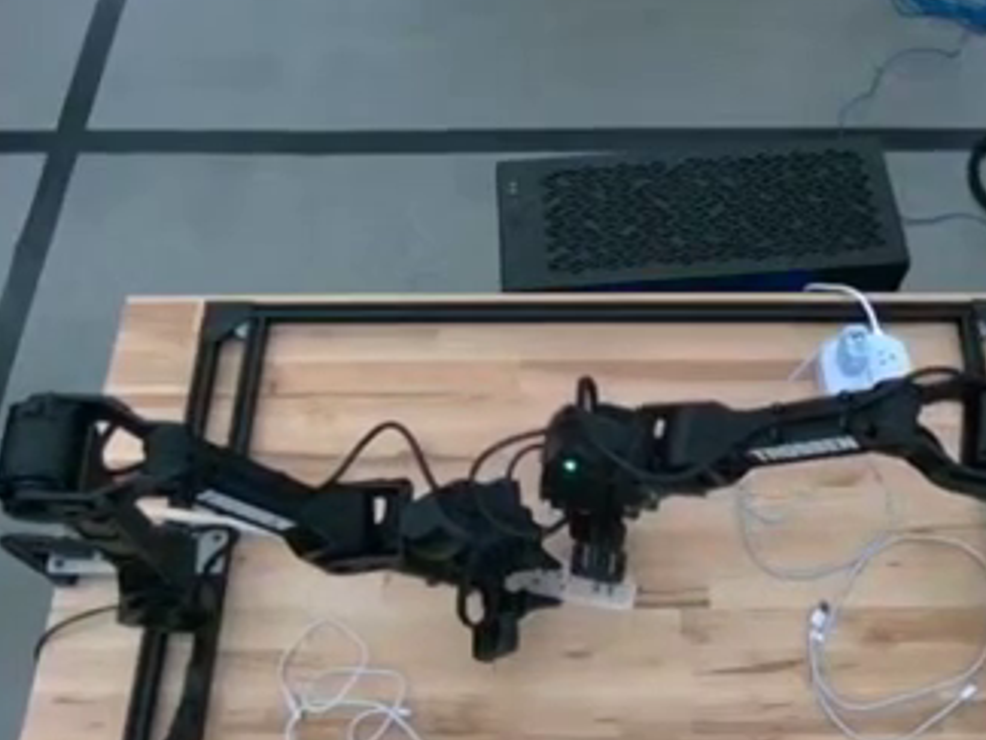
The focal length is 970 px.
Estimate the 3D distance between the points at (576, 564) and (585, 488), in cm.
7.6
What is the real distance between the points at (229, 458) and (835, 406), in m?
0.471
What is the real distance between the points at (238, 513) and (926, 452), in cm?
53.6
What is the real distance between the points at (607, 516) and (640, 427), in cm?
14.7
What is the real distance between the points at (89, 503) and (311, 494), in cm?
18.0
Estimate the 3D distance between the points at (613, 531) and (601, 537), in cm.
2.1
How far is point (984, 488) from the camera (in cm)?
73.1
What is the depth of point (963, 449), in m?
0.741
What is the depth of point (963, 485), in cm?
73.3
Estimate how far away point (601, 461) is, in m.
0.872
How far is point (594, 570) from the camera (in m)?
0.959
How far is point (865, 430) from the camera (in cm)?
73.5
